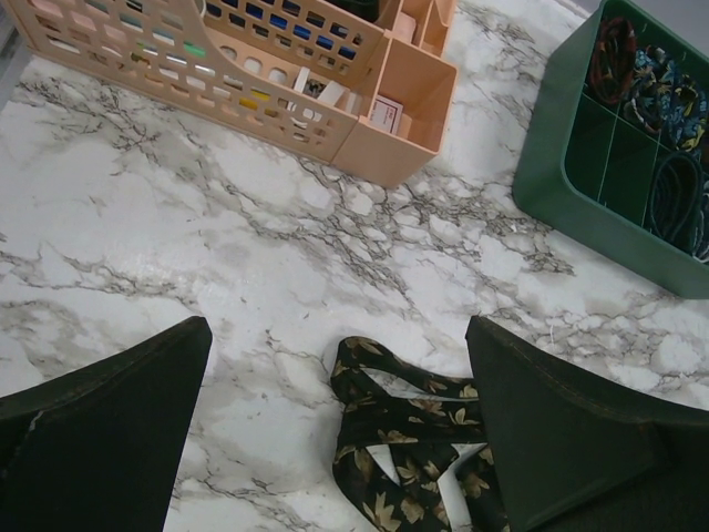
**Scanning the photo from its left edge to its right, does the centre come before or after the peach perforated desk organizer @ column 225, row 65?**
after

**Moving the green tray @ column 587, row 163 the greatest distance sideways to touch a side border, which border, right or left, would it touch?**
left

